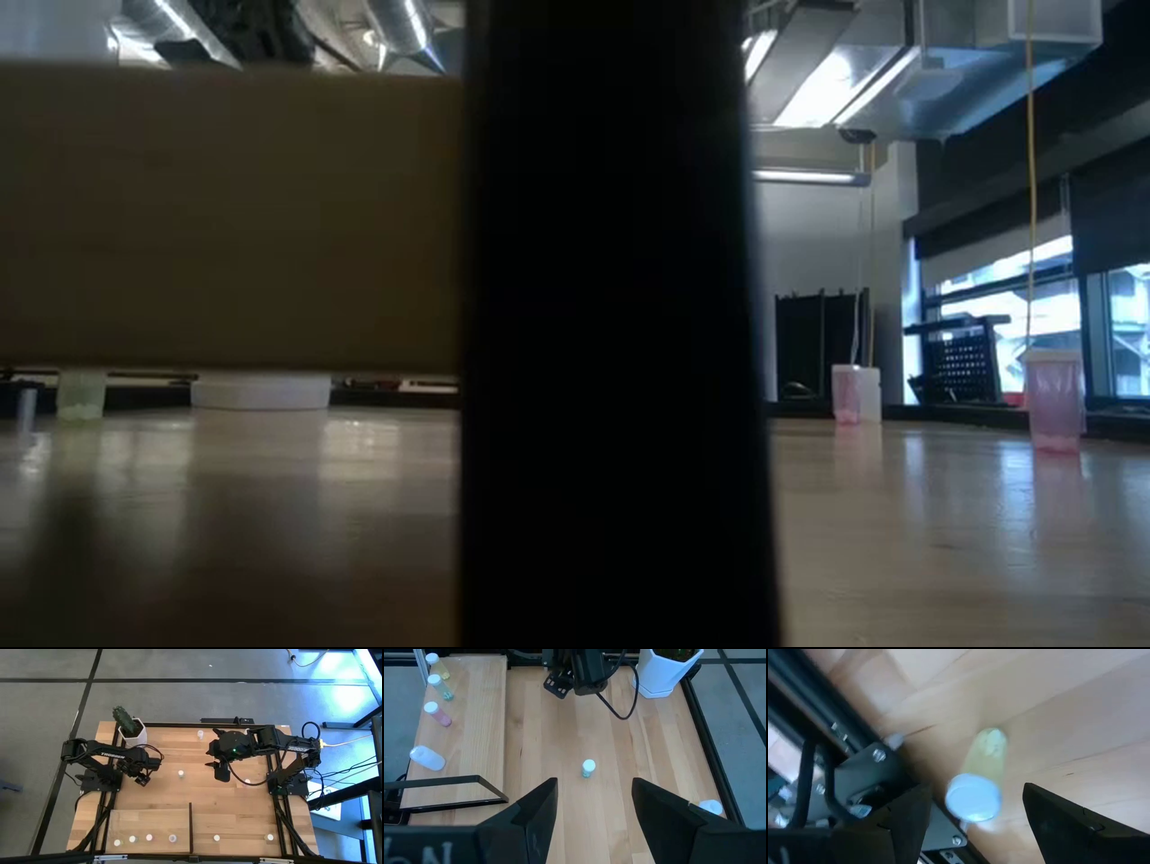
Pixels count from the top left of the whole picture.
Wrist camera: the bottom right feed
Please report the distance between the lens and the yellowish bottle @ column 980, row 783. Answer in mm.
about 90 mm
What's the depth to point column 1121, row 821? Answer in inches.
about 6.0 in
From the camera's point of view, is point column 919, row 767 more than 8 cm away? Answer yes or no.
yes
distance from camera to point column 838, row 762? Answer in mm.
about 181 mm
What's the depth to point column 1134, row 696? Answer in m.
about 0.102 m
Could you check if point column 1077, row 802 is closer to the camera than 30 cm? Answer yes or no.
yes
